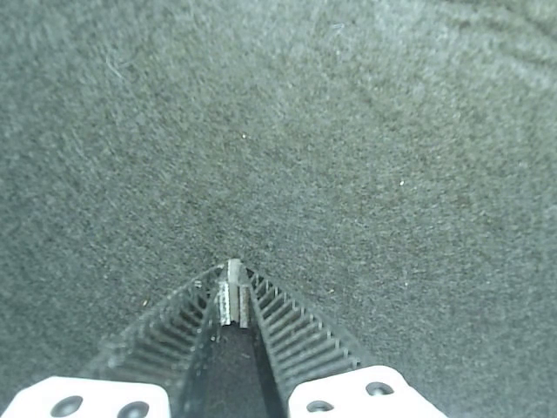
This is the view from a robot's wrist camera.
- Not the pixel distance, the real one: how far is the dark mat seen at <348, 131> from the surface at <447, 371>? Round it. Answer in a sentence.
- Taking depth into account, the dark mat seen at <348, 131> and the surface at <447, 371> are 0.10 metres apart.
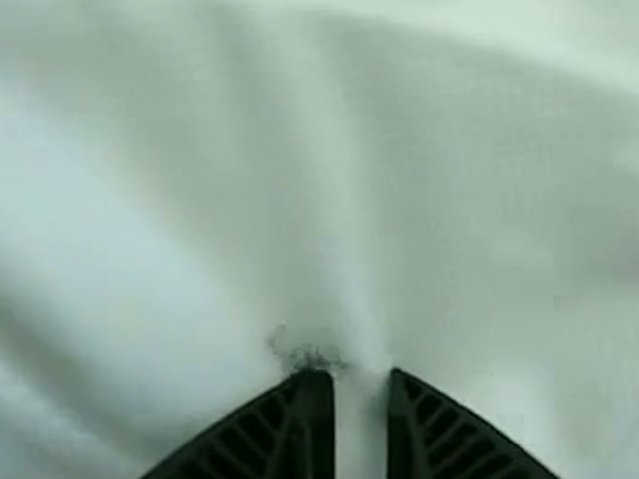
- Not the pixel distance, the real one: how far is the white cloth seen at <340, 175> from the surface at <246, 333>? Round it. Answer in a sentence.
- Taking depth into account, the white cloth seen at <340, 175> and the surface at <246, 333> are 0.03 metres apart.
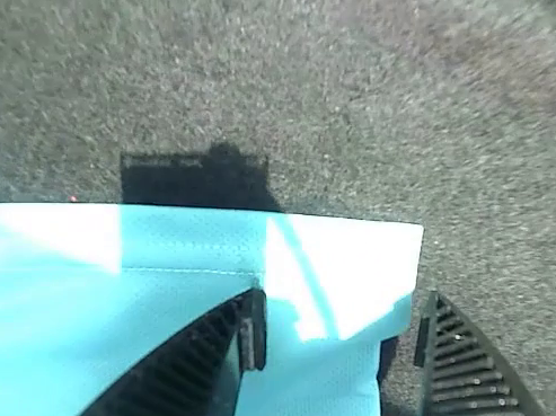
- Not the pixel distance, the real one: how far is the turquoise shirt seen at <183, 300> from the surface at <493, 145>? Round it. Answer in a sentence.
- Taking depth into account, the turquoise shirt seen at <183, 300> and the surface at <493, 145> are 0.09 metres apart.
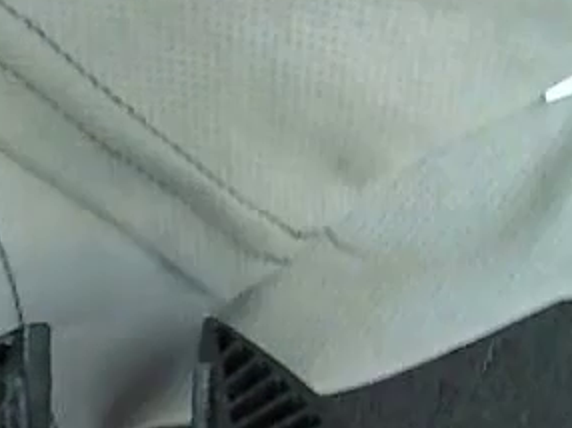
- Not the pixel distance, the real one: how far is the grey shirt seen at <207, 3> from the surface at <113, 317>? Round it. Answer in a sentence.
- Taking depth into account, the grey shirt seen at <207, 3> and the surface at <113, 317> are 0.06 metres apart.
